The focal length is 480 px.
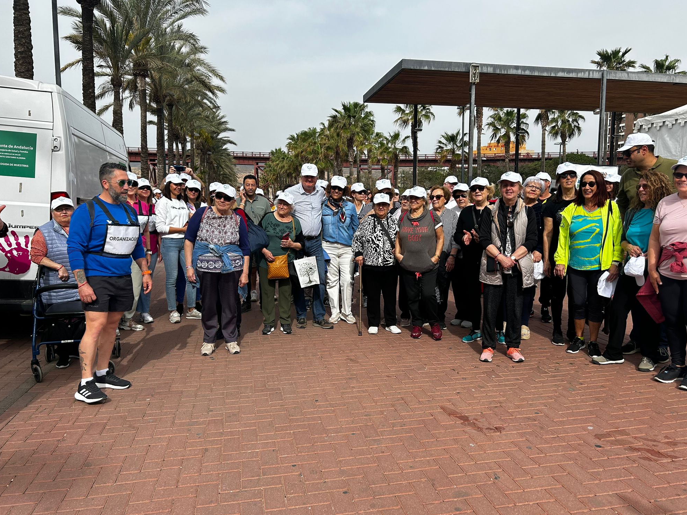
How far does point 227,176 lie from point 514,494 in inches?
2687

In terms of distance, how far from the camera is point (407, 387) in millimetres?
4576

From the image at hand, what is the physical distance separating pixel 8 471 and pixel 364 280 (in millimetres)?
4360

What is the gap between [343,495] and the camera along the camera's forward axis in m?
2.89

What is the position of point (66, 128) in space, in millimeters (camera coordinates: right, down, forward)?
(-3364, -1564, 5805)

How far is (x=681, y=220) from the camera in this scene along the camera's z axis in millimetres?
4375

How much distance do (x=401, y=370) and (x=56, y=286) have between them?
3548 millimetres

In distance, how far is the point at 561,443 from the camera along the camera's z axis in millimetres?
3498

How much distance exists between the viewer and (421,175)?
58942 mm

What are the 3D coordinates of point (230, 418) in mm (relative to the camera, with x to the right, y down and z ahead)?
(-918, 1310, 3910)

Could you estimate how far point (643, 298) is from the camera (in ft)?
16.1

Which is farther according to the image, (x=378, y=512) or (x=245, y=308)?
(x=245, y=308)

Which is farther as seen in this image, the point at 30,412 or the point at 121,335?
the point at 121,335

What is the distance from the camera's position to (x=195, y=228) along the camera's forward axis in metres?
5.61

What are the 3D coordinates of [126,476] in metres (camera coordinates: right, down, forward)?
(-1.39, 1.40, 3.07)

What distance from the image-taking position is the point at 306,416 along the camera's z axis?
12.9 feet

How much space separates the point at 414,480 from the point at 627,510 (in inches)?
47.3

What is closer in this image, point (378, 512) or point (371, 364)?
point (378, 512)

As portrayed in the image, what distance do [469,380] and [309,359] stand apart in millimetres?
1755

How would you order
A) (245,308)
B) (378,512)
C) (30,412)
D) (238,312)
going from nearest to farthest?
(378,512) < (30,412) < (238,312) < (245,308)

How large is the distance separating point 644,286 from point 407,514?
11.8ft

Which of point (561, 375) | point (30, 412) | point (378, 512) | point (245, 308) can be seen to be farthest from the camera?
point (245, 308)

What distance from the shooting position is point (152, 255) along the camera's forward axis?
23.1 ft
